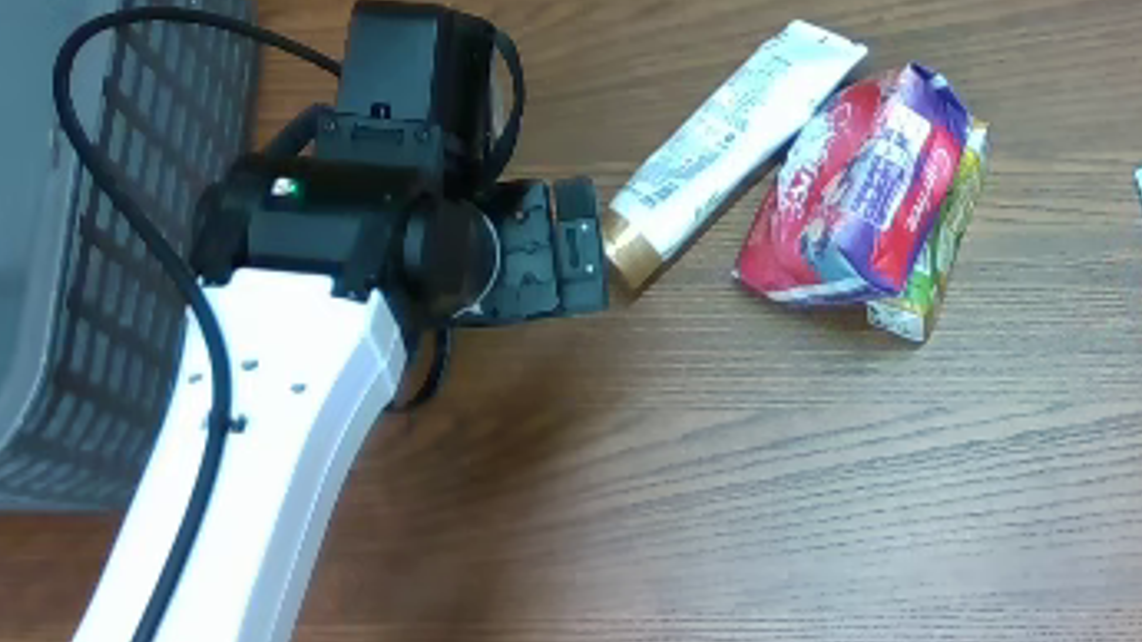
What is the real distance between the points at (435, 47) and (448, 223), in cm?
7.8
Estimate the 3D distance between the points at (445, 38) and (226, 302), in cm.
15.3
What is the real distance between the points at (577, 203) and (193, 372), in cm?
27.0
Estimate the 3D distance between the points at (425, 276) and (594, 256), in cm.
19.2
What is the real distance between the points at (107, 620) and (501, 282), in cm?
29.0
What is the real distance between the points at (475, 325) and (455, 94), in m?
0.142
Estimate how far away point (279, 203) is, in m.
0.531
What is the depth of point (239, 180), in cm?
53.7
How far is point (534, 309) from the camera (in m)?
0.709
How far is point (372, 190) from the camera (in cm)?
53.4
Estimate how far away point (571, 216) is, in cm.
74.0
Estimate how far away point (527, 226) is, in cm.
71.3
